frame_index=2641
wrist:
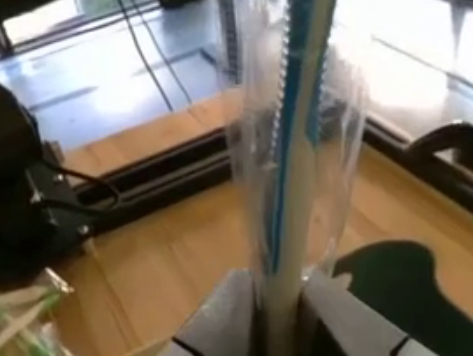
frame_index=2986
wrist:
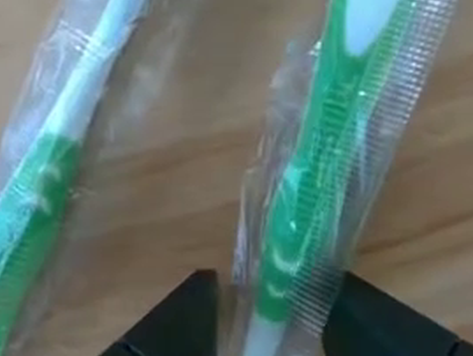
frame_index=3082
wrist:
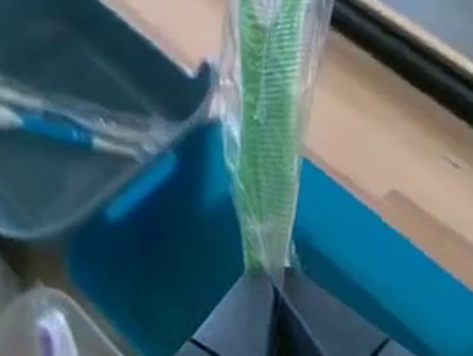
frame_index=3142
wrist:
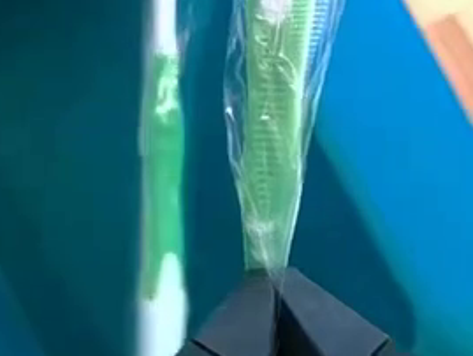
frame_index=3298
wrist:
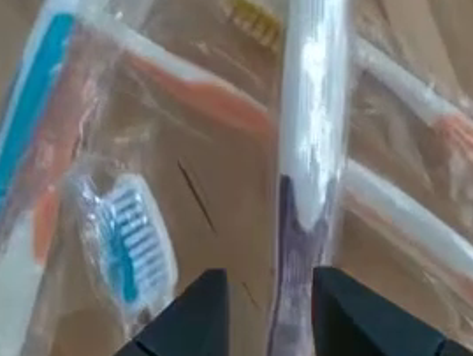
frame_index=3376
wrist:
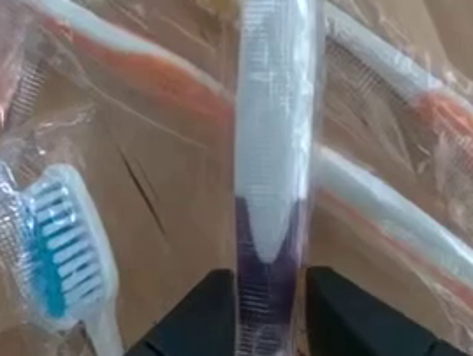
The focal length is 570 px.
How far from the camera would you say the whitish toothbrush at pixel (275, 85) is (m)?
0.10 metres

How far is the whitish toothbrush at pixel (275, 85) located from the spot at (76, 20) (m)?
0.04 metres

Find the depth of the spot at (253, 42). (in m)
0.10 metres

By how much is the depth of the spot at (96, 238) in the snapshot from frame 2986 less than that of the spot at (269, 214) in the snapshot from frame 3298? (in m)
0.04 metres

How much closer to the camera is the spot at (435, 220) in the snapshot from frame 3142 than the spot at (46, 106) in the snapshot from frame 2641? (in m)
2.61 metres

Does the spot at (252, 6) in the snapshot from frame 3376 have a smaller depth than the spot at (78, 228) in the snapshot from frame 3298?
yes

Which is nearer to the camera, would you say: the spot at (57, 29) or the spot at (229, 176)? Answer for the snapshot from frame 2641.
the spot at (229, 176)

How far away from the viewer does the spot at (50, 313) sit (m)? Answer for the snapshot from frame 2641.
0.48 metres

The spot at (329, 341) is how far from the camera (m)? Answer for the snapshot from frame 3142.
0.07 metres

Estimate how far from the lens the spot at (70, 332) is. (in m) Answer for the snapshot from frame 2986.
0.11 metres

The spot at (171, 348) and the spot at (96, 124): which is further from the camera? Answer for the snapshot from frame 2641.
the spot at (96, 124)

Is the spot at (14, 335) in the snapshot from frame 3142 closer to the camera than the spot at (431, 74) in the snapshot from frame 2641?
yes

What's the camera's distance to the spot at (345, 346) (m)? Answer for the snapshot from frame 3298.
0.08 metres

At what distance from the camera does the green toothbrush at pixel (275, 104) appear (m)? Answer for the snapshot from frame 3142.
0.10 metres

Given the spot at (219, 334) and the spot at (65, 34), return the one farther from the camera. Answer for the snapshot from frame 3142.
the spot at (65, 34)

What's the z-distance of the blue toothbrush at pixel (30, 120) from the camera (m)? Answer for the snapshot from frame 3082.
0.37 metres

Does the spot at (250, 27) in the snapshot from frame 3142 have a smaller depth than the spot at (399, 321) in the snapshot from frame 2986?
no

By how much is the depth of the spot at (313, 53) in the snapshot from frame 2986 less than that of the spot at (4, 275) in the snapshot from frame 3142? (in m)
0.07 metres

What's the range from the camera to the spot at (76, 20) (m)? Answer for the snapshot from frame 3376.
0.11 metres

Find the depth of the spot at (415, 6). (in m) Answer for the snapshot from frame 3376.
0.12 metres

